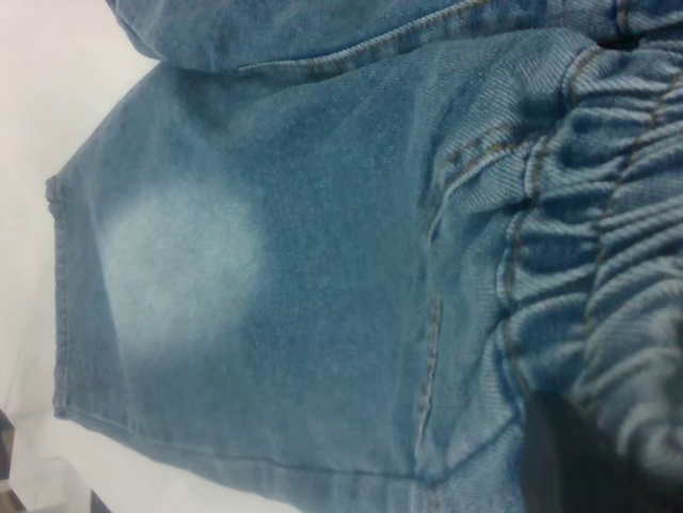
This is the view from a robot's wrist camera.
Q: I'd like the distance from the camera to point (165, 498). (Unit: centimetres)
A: around 38.4 centimetres
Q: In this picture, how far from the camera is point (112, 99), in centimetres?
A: around 44.2 centimetres
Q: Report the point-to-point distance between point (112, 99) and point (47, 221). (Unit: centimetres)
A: around 13.5 centimetres
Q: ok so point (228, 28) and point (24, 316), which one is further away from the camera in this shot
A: point (24, 316)
